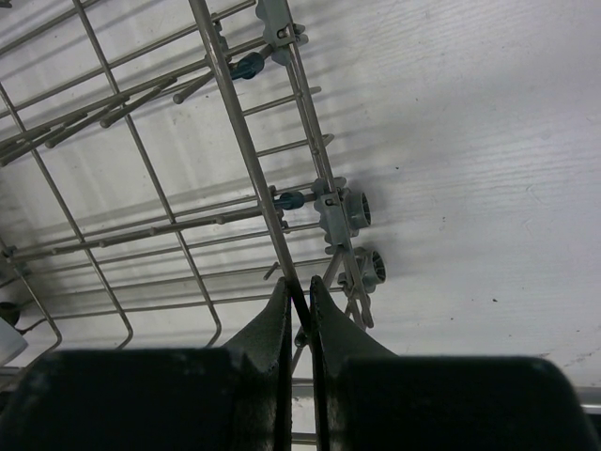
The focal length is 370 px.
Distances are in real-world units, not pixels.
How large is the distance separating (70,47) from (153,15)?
8.6 centimetres

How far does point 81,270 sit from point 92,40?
0.789 ft

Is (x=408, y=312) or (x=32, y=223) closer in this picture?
(x=408, y=312)

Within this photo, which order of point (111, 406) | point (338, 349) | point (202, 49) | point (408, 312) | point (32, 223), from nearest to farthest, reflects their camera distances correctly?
point (111, 406) < point (338, 349) < point (202, 49) < point (408, 312) < point (32, 223)

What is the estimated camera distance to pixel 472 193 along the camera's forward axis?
25.1cm

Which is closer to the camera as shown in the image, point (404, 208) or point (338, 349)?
point (338, 349)

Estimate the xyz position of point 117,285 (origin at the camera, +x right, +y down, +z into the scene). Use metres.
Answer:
(-0.205, 0.058, 0.395)

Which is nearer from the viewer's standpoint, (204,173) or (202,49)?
(202,49)

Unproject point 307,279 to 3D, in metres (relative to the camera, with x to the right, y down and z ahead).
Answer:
(0.000, 0.041, 0.314)

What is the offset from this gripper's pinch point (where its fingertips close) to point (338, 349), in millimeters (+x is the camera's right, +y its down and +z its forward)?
(8, 7, -71)

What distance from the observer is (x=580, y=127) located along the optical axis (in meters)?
0.218

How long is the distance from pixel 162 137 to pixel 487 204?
0.839 feet

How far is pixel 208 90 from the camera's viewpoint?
0.909 feet

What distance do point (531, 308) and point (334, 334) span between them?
0.806 ft

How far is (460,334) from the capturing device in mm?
298

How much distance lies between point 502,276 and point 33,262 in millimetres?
483

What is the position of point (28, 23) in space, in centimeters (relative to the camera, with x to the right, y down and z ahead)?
(-22.6, -16.8, 29.6)

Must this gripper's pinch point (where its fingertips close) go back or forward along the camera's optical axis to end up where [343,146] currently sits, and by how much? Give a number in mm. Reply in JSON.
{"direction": "forward", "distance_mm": 115}

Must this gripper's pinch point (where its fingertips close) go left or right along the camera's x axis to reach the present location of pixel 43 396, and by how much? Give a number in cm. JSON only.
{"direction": "left", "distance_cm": 2.1}

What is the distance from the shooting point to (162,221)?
341 millimetres

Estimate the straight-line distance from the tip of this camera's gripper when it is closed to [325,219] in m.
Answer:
0.061

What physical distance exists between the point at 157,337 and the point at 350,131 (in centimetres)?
31.3

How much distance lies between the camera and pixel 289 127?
0.269m

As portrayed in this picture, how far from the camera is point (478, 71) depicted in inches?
8.74

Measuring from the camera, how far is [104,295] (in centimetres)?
40.7

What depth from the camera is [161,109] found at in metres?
0.294

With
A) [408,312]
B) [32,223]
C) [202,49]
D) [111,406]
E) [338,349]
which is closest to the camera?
[111,406]
